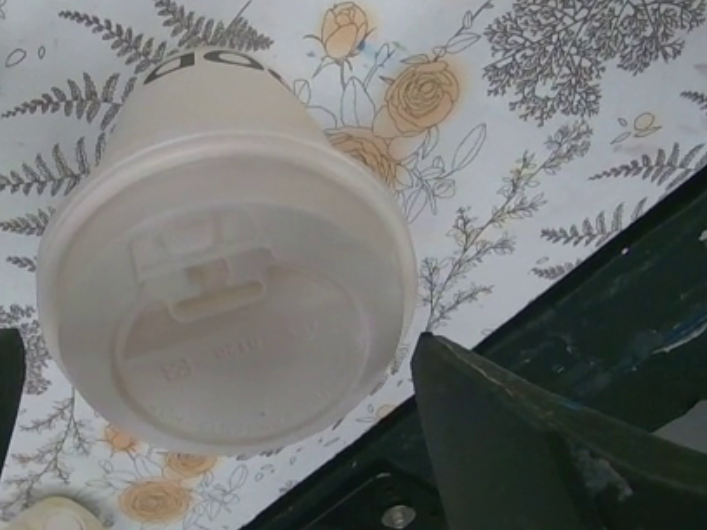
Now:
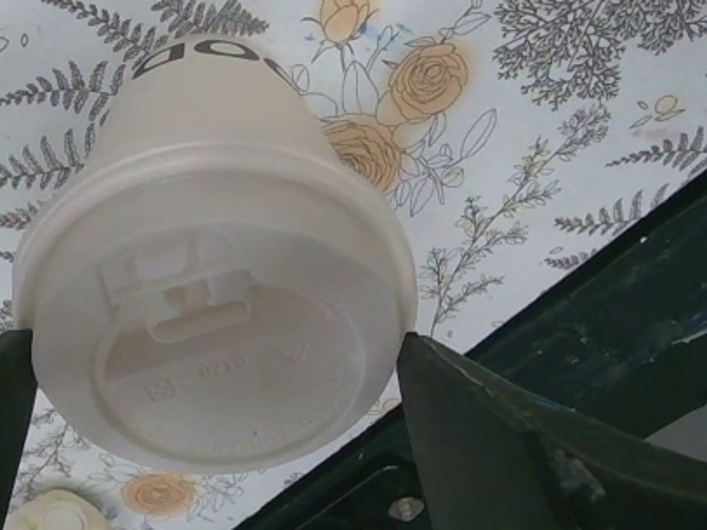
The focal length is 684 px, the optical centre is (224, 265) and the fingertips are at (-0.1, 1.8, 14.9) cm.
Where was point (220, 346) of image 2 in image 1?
[235, 330]
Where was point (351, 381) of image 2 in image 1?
[355, 361]
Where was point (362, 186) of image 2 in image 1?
[372, 178]
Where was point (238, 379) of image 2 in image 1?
[250, 359]
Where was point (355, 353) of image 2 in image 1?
[360, 333]
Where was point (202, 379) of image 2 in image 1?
[216, 359]
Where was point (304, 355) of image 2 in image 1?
[313, 335]
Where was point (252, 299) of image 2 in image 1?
[267, 280]
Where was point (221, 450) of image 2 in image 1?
[229, 431]
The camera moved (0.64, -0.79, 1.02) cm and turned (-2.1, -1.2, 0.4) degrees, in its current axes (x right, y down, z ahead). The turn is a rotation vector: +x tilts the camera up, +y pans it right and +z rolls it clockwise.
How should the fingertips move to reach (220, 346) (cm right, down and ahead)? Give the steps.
Match in image 1: (235, 330)
Lens distortion: small
Without the rotation = (235, 330) rotated by (2.1, 1.2, -0.4) degrees = (250, 305)
Disparity in y = 305 − 346 = -41 px
Pixels from centre = 305 − 265 = 40 px
Depth = (focal length × move down − pixels from centre × move ahead) ÷ disparity = (684 × (-0.79) − 40 × 1.02) ÷ (-41) = (-540.36 − 40.8) ÷ (-41) = -581.16 ÷ (-41) = 14.2 cm
Right of the camera = (x − centre x) × depth ÷ focal length = (220 − 224) × 14.2 ÷ 684 = -0.1 cm
Down from the camera = (y − centre y) × depth ÷ focal length = (346 − 265) × 14.2 ÷ 684 = 1.7 cm
Offset = (right, down, depth) − fingertips = (-0.1, 1.7, 14.2) − (-0.1, 1.8, 14.9) = (0.0, -0.1, -0.7) cm
If I closed now, would that point be between the fingertips? yes
